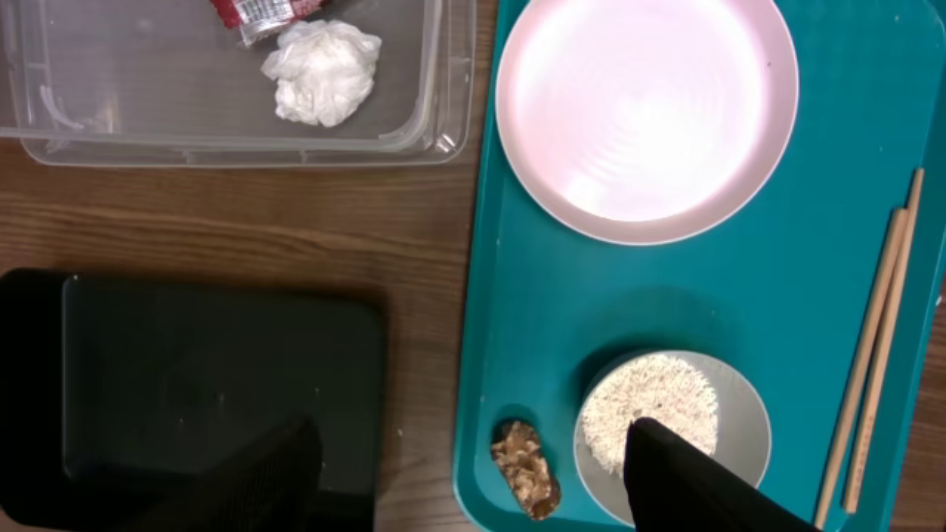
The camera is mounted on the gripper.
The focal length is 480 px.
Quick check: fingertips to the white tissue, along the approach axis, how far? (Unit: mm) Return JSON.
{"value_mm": 248}
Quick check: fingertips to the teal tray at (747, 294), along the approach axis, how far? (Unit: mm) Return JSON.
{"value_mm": 218}
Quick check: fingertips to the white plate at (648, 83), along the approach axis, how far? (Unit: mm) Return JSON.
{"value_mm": 268}
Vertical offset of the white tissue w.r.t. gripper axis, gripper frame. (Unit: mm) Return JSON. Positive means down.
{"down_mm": -54}
